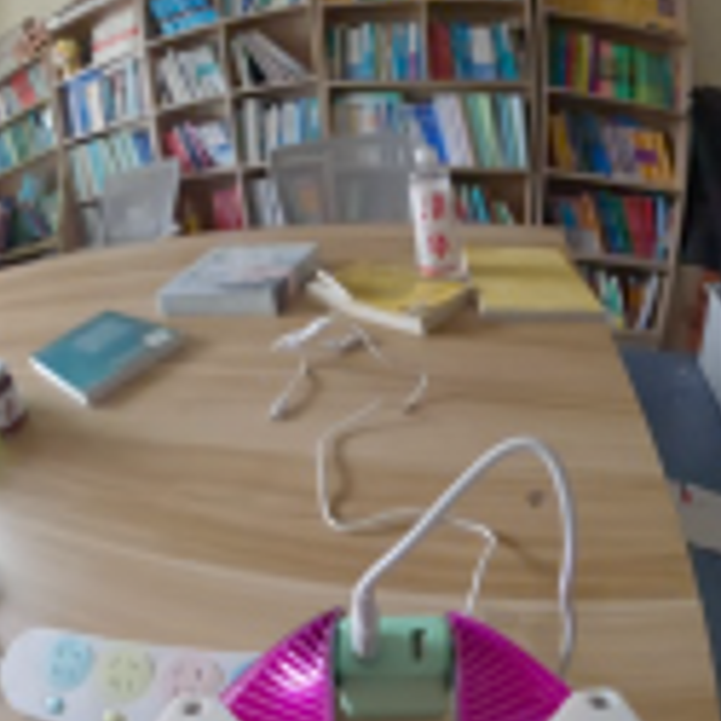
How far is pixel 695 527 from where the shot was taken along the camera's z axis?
1.142 metres

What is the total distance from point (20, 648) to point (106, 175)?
8.478 feet

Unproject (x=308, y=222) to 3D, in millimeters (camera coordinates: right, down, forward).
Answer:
(-173, -462, 1626)

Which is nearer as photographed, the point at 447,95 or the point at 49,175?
the point at 447,95

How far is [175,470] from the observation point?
0.471 m

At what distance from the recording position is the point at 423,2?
1583 millimetres

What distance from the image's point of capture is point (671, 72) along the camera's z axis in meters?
1.493

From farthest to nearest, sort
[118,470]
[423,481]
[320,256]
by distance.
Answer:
[320,256], [118,470], [423,481]

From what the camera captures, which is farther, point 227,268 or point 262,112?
point 262,112

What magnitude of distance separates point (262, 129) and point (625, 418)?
6.585 feet

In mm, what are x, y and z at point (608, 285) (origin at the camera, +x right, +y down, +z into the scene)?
(1065, -351, 1989)

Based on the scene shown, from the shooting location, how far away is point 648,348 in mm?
2016

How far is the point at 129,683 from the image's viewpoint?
24.0 centimetres

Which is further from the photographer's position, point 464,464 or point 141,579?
point 464,464

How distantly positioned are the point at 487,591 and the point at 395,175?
59.23 inches

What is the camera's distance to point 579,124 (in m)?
1.749

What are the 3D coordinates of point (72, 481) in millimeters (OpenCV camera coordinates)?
(-312, 120, 466)

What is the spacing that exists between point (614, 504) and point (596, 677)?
0.545 feet

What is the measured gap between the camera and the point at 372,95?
73.33 inches

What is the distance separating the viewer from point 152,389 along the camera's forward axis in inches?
23.99

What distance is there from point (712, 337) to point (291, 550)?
201.4 cm

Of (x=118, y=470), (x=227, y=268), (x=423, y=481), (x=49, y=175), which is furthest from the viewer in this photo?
(x=49, y=175)

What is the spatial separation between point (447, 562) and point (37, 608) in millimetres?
352
